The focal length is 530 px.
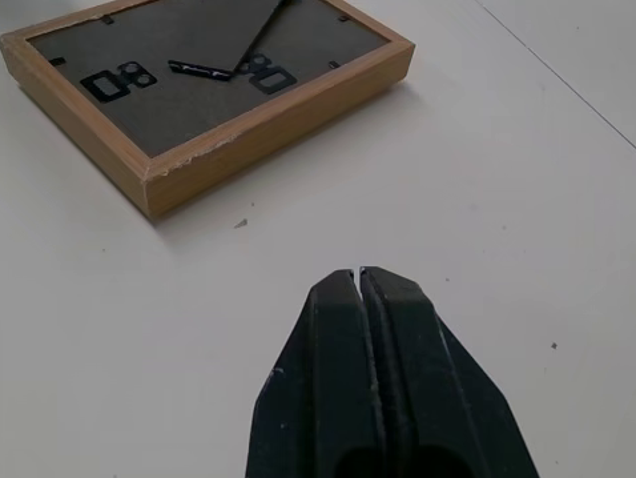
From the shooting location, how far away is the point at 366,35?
272mm

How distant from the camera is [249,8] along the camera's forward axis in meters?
0.268

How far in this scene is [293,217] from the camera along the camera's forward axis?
215 millimetres

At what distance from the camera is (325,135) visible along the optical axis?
0.250 metres

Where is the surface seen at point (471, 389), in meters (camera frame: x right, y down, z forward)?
(0.020, 0.019, 0.067)

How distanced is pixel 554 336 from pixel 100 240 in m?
0.175

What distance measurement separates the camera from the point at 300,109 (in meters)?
0.233

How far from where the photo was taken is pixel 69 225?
198 mm

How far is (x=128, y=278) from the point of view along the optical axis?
0.614 feet

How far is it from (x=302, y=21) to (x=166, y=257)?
0.151m

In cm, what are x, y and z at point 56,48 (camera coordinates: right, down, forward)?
(-11.7, -8.5, 23.0)

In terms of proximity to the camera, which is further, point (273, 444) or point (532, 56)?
point (532, 56)

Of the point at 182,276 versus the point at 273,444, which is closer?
the point at 273,444

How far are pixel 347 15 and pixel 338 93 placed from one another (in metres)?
0.062

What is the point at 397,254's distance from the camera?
0.211 m

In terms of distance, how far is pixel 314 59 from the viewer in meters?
0.253

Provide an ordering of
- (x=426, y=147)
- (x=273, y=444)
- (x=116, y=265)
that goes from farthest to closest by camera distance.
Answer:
(x=426, y=147) > (x=116, y=265) > (x=273, y=444)

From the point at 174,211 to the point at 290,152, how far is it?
0.061 metres

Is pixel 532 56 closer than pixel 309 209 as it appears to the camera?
No

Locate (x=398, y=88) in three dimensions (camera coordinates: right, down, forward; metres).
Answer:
(0.043, -0.080, 0.281)

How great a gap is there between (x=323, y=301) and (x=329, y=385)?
0.016 meters

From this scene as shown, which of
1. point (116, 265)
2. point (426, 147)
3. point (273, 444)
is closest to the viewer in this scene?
point (273, 444)

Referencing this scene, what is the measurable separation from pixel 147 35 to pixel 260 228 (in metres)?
0.115
